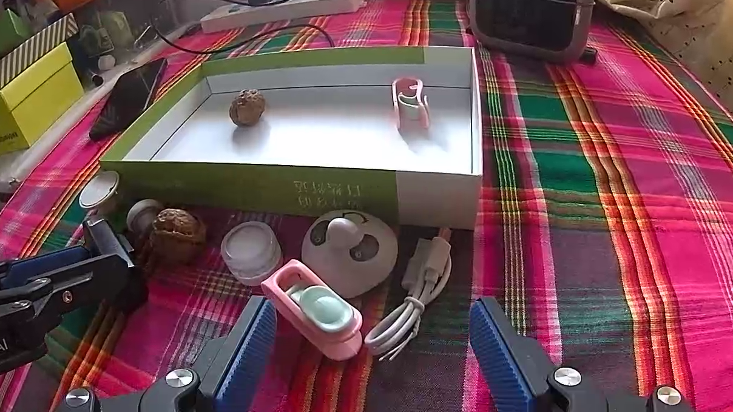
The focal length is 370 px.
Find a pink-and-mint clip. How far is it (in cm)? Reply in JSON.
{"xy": [321, 309], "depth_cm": 13.1}
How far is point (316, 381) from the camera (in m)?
0.134
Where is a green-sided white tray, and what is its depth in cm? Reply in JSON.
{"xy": [433, 190], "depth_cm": 16.5}
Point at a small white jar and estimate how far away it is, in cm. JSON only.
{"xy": [251, 251], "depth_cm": 16.3}
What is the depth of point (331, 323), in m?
0.127
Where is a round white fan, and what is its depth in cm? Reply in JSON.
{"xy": [351, 251], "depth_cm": 15.6}
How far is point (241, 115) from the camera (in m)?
0.255
